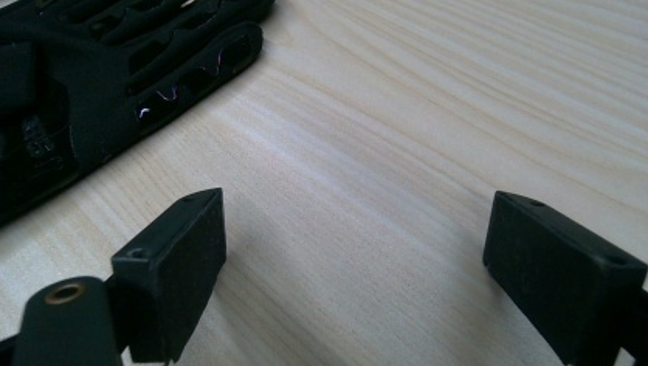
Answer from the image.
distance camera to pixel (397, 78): 13.9 centimeters.
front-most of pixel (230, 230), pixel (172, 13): Pixel (230, 230).
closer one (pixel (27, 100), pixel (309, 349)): Pixel (309, 349).
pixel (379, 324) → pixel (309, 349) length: 2.0 centimeters.
